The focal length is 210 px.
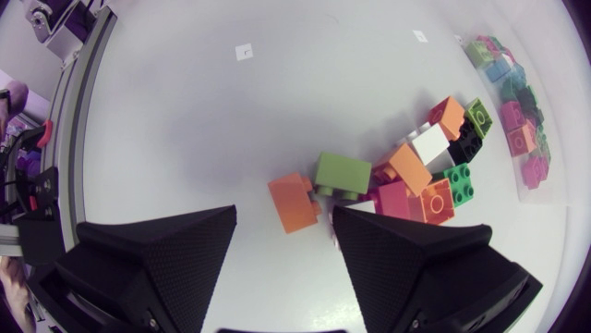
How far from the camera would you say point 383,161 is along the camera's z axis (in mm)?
128

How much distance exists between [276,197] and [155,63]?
0.194m

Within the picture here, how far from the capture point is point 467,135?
130 millimetres

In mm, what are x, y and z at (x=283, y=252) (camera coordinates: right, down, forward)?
(-3, 69, 138)

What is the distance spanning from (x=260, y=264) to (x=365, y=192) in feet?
0.290

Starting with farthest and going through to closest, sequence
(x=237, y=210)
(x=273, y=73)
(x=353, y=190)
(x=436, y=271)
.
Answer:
(x=273, y=73), (x=237, y=210), (x=353, y=190), (x=436, y=271)

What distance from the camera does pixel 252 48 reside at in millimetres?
176

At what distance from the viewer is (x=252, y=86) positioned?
0.166m

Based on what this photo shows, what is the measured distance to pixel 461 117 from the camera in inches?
4.89

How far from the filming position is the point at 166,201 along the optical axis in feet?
0.485

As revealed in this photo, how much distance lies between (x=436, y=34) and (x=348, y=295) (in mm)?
298

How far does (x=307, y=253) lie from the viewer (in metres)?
0.138

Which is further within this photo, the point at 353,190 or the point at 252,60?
the point at 252,60

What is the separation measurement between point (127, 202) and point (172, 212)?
0.176ft

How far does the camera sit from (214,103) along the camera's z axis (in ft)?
0.539

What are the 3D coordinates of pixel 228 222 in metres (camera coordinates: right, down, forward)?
(-0.029, 0.033, 0.099)

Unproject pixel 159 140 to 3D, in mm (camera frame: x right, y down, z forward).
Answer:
(-112, -14, 159)

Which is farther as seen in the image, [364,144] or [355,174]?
[364,144]

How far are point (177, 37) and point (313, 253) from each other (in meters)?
0.252

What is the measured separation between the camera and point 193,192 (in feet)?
0.489

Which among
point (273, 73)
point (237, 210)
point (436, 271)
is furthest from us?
point (273, 73)

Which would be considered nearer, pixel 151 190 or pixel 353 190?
pixel 353 190

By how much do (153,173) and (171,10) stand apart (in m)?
0.220
